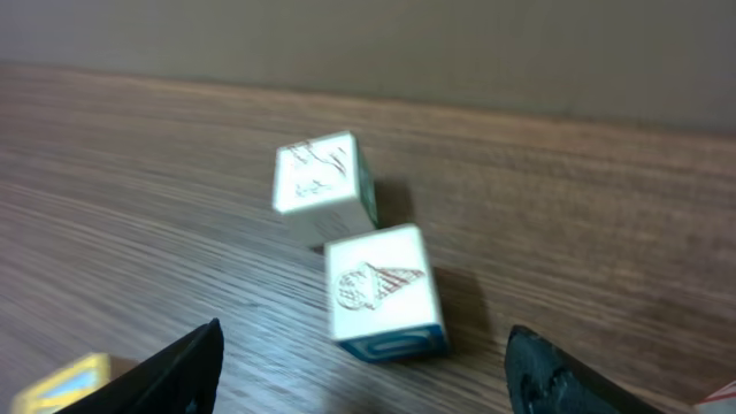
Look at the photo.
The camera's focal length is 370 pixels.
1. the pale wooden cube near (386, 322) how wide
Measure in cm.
3.0
